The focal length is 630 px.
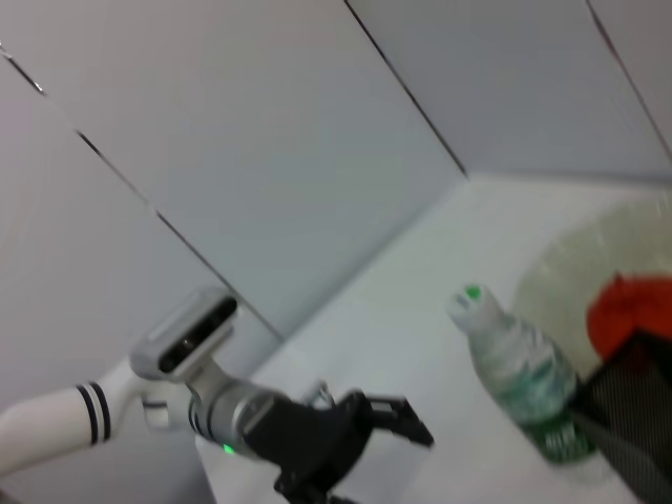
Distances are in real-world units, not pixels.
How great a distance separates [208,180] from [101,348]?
0.290 m

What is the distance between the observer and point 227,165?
92.5cm

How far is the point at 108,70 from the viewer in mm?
850

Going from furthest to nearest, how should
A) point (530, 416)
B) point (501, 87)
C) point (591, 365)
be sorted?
point (501, 87), point (591, 365), point (530, 416)

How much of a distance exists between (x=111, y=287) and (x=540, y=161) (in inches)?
24.50

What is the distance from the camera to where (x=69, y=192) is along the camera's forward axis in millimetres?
870

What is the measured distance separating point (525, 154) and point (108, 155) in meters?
0.569

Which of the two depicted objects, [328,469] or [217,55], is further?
[217,55]

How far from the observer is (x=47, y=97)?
0.836 m

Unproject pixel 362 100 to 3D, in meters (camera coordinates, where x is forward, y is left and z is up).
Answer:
(0.962, -0.030, 0.231)

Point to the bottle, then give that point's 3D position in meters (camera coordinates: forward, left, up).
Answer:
(515, 361), at (0.424, -0.114, -0.072)

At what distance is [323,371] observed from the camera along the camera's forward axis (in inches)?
32.15

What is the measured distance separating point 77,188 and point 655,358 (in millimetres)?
742

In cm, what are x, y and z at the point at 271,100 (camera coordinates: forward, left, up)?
(92.2, 10.3, 22.1)

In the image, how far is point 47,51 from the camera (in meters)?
0.823

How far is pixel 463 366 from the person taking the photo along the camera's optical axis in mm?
650

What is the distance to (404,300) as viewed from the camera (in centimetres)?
81.7

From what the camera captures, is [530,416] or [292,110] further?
[292,110]
